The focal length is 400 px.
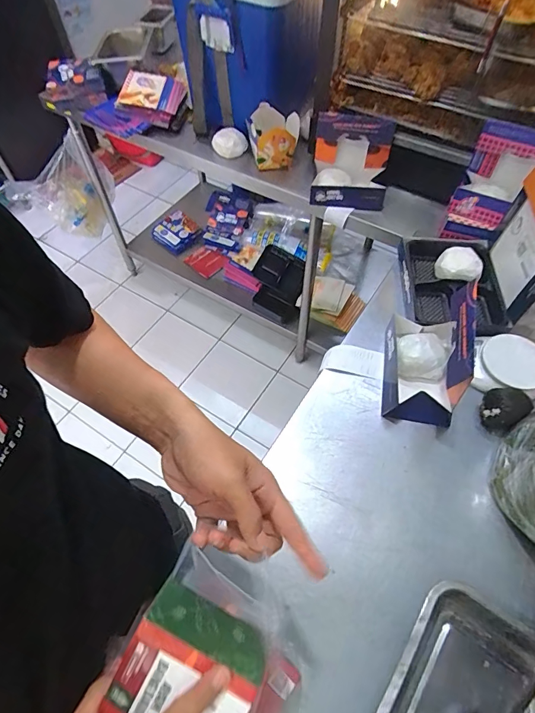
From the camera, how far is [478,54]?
766 millimetres

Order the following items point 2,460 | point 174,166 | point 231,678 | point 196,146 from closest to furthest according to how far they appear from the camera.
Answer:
point 2,460
point 231,678
point 196,146
point 174,166

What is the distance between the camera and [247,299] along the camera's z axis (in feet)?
5.394

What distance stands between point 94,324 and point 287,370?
1.301 metres

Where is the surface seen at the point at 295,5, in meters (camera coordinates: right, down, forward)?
(0.067, -0.836, 0.957)

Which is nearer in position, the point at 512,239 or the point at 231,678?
the point at 231,678

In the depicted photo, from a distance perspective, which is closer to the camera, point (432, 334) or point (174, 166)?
point (432, 334)

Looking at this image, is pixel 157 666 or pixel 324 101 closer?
pixel 157 666

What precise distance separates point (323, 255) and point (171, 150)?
686 millimetres

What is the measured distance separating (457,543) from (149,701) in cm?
44.1

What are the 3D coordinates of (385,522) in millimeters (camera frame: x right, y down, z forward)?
(173, 244, 590)

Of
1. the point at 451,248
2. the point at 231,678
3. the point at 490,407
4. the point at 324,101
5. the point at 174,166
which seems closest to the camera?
the point at 231,678

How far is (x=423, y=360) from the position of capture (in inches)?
25.83

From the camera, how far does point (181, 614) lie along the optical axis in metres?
0.350

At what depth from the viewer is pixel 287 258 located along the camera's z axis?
1600 millimetres

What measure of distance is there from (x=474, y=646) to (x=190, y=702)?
0.377 metres

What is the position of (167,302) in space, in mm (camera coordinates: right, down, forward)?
(-467, -254, 1879)

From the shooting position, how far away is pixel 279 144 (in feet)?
3.343

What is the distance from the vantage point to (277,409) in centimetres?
168.1

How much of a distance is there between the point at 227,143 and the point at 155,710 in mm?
1190

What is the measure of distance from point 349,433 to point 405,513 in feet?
0.462

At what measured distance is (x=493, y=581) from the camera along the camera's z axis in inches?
21.43

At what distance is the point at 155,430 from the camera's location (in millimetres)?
378
